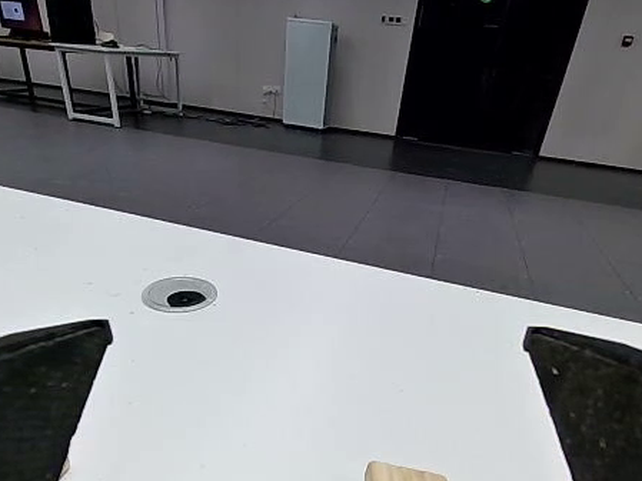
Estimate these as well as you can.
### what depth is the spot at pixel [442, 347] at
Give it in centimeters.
31.8

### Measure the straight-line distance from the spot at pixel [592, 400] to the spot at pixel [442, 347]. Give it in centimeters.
25.5

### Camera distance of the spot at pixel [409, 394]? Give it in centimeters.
26.6

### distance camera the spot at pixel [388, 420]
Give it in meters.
0.243

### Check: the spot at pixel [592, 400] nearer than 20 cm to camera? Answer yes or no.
Yes.

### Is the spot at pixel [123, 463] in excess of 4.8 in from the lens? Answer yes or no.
Yes.

